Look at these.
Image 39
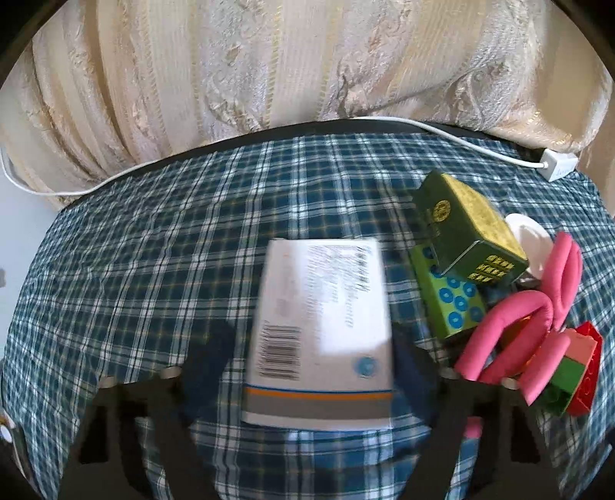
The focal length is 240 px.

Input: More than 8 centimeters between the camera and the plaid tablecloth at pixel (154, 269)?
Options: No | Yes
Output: Yes
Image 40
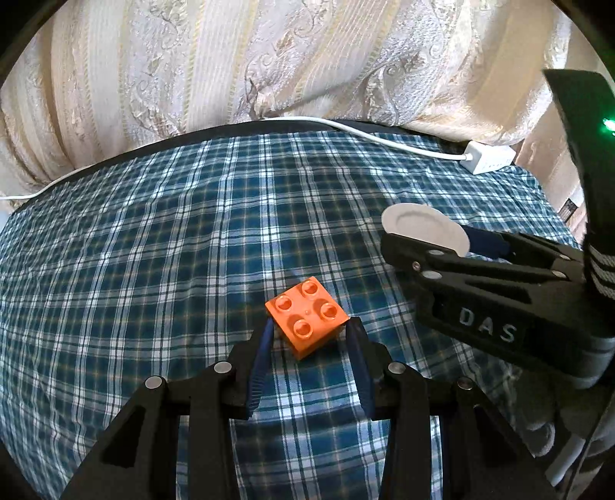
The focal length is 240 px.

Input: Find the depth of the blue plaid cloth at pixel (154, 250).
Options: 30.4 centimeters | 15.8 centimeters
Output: 15.8 centimeters
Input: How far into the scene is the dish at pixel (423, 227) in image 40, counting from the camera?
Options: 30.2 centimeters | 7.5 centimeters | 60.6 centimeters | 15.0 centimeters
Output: 15.0 centimeters
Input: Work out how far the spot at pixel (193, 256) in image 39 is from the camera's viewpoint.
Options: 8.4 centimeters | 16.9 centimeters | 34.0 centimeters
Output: 16.9 centimeters
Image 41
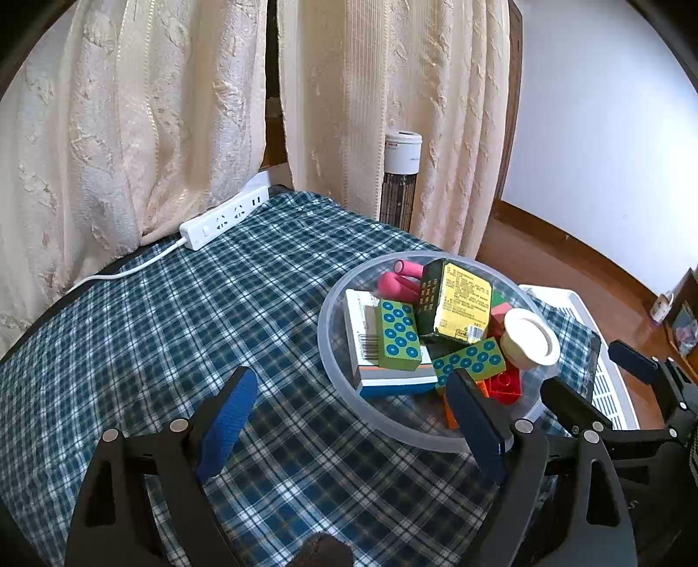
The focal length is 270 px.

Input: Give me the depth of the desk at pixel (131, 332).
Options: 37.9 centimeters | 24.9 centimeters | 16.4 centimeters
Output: 24.9 centimeters
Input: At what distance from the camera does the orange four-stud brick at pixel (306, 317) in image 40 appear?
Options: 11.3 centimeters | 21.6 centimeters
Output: 11.3 centimeters
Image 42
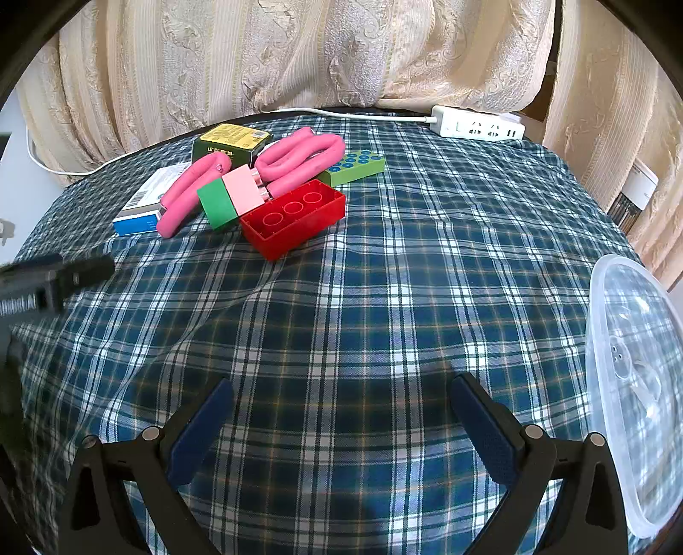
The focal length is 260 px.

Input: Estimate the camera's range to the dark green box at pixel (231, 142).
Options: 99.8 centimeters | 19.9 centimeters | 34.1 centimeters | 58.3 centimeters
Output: 19.9 centimeters
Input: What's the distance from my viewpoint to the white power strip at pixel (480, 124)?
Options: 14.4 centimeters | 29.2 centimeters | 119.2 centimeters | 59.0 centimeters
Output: 29.2 centimeters
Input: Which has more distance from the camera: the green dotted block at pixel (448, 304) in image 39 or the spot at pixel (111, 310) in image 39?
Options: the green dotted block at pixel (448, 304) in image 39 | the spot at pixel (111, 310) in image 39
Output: the spot at pixel (111, 310) in image 39
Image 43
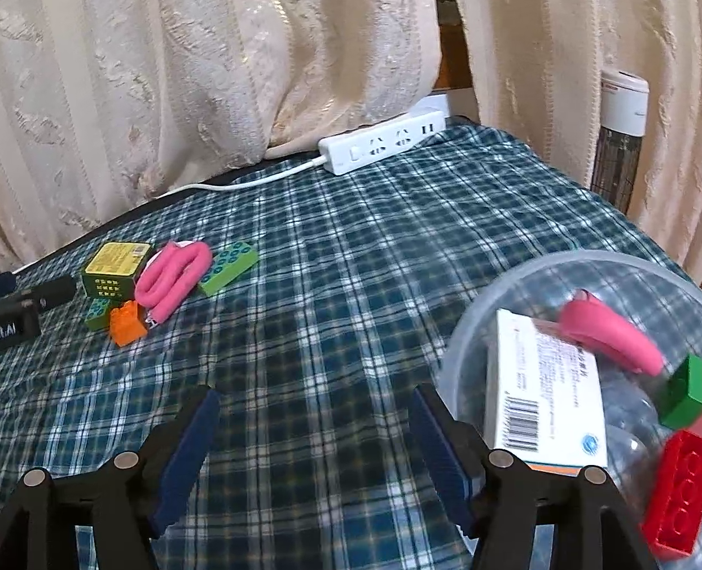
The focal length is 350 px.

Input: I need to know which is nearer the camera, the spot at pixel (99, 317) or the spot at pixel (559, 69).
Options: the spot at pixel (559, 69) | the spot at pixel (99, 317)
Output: the spot at pixel (99, 317)
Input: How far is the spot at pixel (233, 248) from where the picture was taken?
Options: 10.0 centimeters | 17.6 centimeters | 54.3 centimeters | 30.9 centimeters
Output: 30.9 centimeters
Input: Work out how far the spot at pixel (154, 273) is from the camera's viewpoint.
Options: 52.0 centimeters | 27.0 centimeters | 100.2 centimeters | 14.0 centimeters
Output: 27.0 centimeters
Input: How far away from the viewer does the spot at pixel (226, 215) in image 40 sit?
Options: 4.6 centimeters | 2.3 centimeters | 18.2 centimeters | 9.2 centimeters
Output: 18.2 centimeters
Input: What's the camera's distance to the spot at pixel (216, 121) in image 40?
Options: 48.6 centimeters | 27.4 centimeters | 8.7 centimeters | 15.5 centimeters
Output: 27.4 centimeters
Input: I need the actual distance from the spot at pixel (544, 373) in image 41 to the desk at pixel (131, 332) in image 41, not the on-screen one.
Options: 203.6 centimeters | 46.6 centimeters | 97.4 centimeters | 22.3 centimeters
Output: 46.6 centimeters
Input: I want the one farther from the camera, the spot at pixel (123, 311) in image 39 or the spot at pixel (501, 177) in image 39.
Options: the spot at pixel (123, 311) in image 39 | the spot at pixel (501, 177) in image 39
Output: the spot at pixel (501, 177) in image 39
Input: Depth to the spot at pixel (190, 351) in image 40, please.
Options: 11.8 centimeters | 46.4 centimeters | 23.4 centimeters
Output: 11.8 centimeters
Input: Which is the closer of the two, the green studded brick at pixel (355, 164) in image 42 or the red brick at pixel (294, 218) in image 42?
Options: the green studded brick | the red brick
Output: the red brick
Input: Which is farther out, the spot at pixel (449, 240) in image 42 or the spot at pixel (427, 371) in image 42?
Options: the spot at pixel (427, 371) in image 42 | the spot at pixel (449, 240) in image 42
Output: the spot at pixel (449, 240) in image 42
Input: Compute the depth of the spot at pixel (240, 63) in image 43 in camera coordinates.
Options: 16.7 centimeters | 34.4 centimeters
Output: 34.4 centimeters
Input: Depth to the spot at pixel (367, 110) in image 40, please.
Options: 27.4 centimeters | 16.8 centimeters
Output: 27.4 centimeters
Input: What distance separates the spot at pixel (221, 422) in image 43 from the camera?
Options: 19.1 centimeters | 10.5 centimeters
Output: 19.1 centimeters
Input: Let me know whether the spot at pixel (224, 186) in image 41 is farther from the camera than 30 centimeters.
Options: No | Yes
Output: Yes
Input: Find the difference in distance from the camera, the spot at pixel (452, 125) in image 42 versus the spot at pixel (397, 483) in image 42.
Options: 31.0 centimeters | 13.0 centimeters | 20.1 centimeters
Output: 20.1 centimeters
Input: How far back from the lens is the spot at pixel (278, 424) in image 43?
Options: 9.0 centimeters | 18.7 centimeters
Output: 18.7 centimeters
